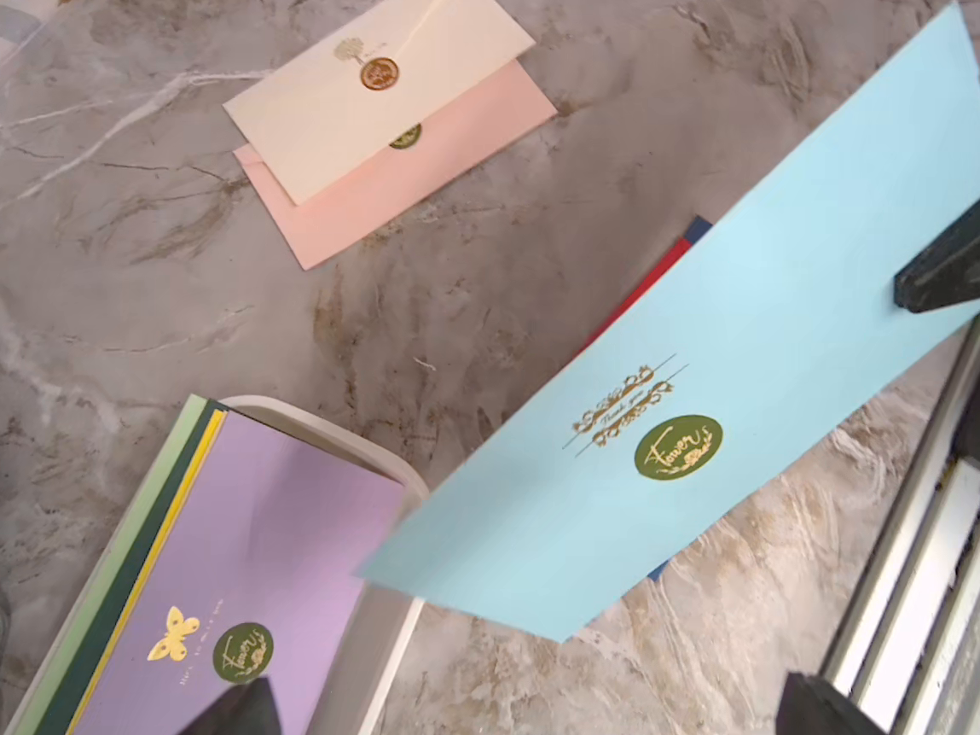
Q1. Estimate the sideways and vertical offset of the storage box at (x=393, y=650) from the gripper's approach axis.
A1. 2.7 in to the left and 6.2 in down

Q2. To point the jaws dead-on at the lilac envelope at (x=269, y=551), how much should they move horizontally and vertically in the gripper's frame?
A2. 5.6 in to the left and 5.2 in down

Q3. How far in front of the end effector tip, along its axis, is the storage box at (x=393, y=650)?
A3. 5.6 in

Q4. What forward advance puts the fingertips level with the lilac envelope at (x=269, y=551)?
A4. 7.1 in

